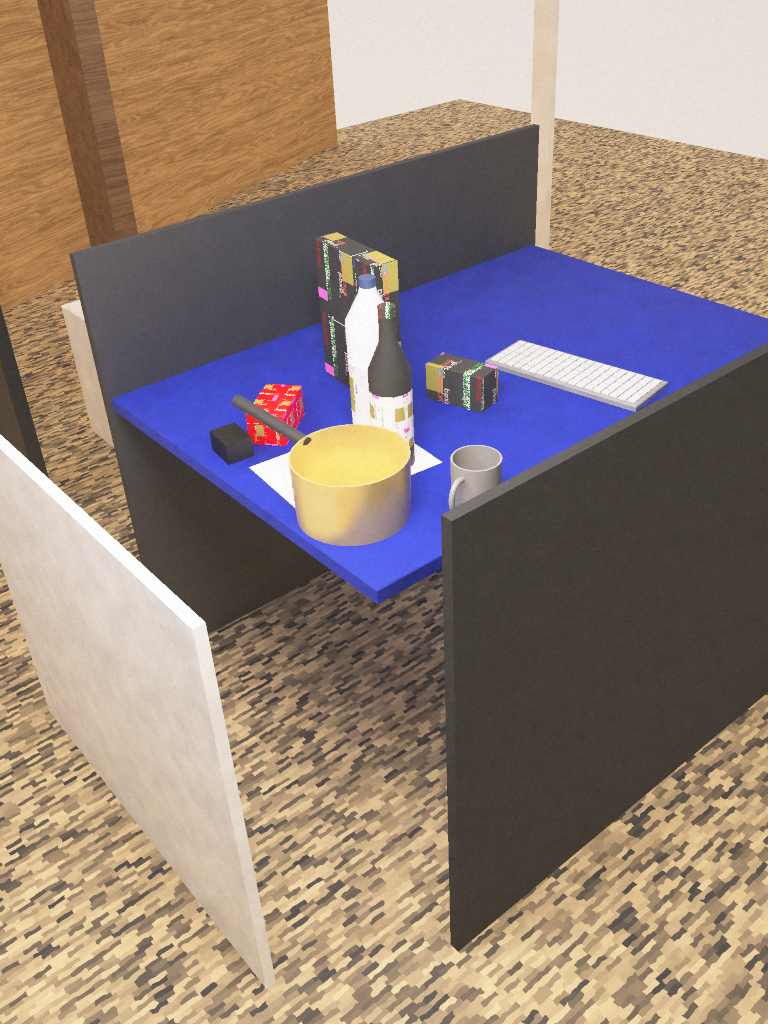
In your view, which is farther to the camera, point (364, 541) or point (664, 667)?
point (664, 667)

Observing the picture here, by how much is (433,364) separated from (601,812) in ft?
3.078

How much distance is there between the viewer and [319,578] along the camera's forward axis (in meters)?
2.726

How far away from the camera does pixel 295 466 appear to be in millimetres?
1674

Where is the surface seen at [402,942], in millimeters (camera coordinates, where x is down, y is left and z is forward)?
(782, -34, 1819)

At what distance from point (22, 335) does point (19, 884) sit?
280.5cm

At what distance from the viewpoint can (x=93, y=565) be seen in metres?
1.546

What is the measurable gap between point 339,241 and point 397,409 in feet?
1.425

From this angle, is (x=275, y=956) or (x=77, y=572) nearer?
(x=77, y=572)

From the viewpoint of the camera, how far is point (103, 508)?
10.074ft

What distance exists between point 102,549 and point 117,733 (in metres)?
0.552

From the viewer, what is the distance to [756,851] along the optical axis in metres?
1.941

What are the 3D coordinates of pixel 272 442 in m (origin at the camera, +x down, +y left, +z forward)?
(-0.132, 0.211, 1.898)

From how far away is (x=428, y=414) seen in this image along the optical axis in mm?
1973

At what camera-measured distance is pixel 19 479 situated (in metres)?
1.696

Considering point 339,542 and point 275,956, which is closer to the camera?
point 339,542

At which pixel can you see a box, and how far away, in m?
[280, 406], 1.893 m

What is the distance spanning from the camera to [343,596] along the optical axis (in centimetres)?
265.6

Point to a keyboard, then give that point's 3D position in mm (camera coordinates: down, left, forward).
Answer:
(578, 375), at (-278, -397, 2043)
